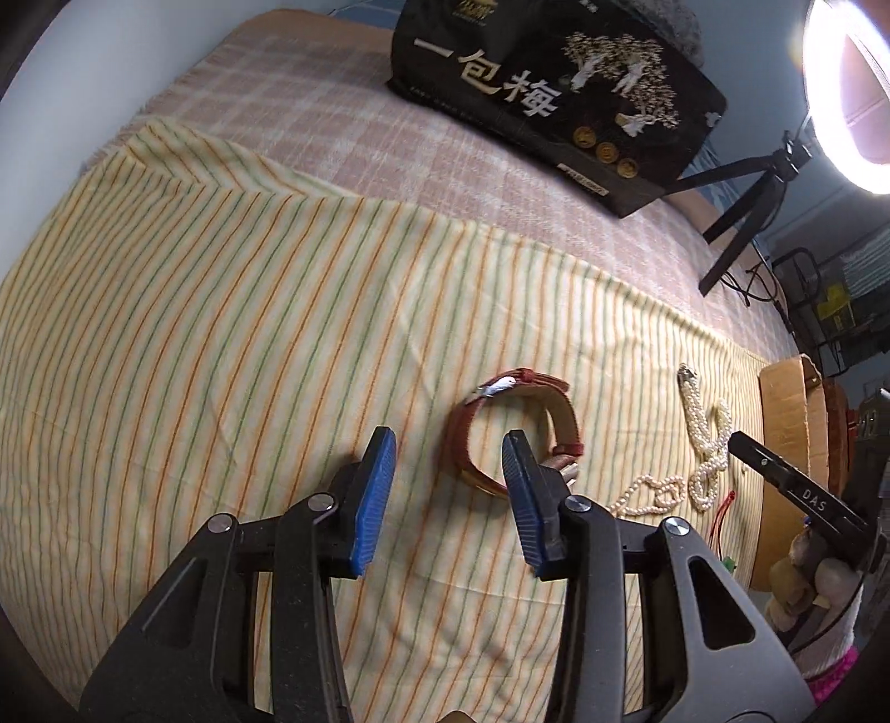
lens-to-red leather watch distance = 15.3 cm
